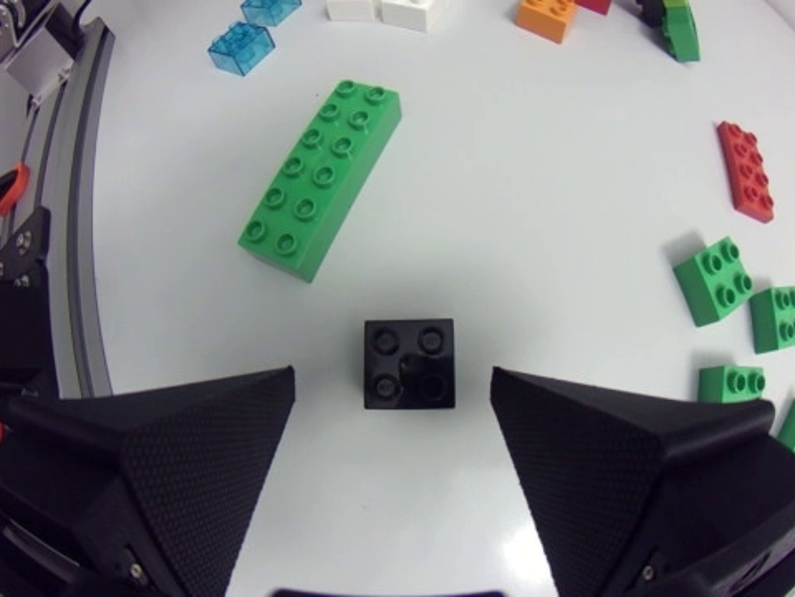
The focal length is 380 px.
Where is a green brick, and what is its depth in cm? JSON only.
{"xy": [292, 226], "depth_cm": 14.5}
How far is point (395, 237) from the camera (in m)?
0.160
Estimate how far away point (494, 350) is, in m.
0.143
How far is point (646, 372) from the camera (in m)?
0.133
